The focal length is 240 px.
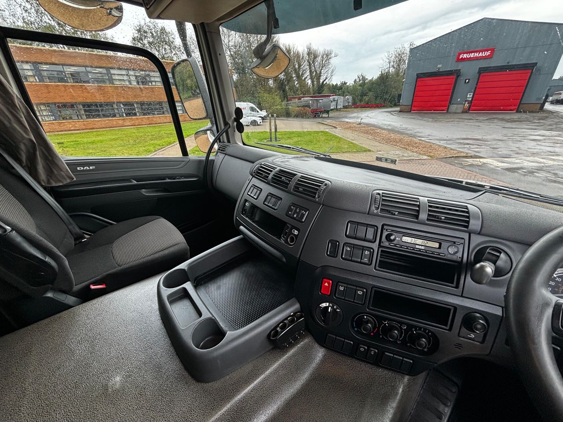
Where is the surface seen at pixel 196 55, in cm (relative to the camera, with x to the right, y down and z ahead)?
(-78, -144, 225)

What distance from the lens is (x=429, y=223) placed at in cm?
86

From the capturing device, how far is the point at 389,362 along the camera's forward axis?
0.95 meters

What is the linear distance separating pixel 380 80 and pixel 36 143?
7.04 feet

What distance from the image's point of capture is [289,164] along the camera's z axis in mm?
1532

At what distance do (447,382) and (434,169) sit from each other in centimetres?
98

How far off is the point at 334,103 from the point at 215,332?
142cm

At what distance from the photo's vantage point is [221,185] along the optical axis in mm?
2244

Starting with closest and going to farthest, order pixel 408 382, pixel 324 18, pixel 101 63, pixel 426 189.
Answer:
pixel 408 382, pixel 426 189, pixel 324 18, pixel 101 63

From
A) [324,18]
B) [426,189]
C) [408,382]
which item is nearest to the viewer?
[408,382]

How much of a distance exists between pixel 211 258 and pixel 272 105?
139 cm

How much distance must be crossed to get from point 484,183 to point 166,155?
2.50 metres

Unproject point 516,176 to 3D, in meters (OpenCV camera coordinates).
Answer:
(0.99, -0.14, 1.03)

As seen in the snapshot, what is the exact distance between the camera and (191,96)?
7.79ft

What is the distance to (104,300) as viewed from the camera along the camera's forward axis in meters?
1.25

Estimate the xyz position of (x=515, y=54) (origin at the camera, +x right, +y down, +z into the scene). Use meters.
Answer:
(0.87, -0.58, 0.90)

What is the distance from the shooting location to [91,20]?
5.90 ft

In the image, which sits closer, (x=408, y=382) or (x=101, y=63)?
(x=408, y=382)

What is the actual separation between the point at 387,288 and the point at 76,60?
8.73ft

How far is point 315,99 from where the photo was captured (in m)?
1.66

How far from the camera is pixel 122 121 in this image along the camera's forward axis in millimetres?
2244

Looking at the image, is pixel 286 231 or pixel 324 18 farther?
pixel 324 18

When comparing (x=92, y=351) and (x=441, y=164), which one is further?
(x=441, y=164)
